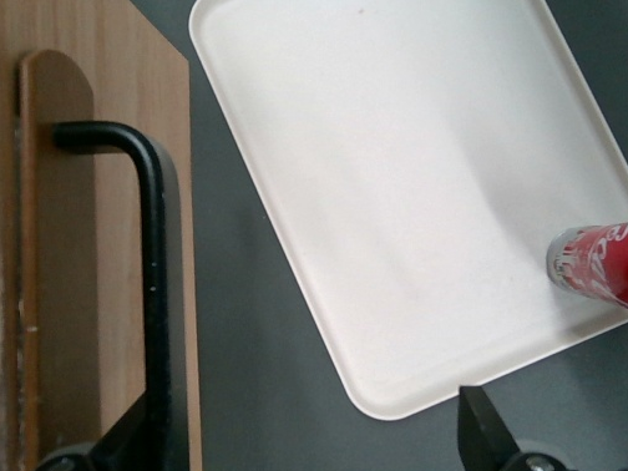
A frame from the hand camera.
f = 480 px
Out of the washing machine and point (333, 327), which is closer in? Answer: I don't see the washing machine anywhere in the frame.
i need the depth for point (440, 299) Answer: Point (440, 299) lies at roughly 38.1 centimeters from the camera.
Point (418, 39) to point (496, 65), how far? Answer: Measured point to point, point (418, 39) and point (496, 65) are 6.7 centimeters apart.
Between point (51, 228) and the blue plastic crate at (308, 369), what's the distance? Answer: I don't see a blue plastic crate.
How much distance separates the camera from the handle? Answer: The handle lies at roughly 12.7 centimeters from the camera.
